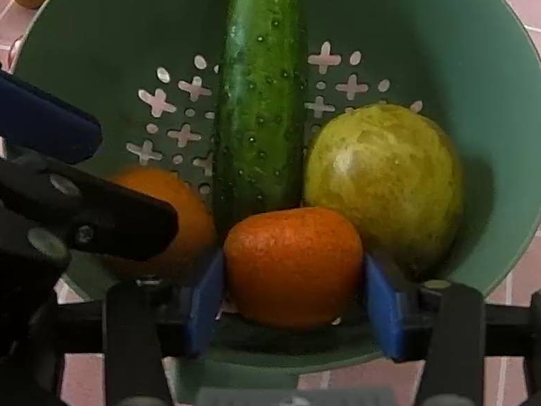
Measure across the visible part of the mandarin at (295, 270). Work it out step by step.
Real span ≈ 3.4 cm
Opposite edges: (290, 209), (300, 330)
Span in pixels = sqrt((300 - 290)^2 + (330 - 209)^2) = 121 px
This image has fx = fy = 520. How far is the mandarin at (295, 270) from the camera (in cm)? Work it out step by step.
Distance from the camera = focal length * real span / span in pixels = 520 * 3.4 / 121 = 14.6 cm
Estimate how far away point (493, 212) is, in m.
0.176
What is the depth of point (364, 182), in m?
0.172
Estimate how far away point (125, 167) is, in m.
0.221
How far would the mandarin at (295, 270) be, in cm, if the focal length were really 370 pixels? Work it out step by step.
Distance from the camera = focal length * real span / span in pixels = 370 * 3.4 / 121 = 10.4 cm
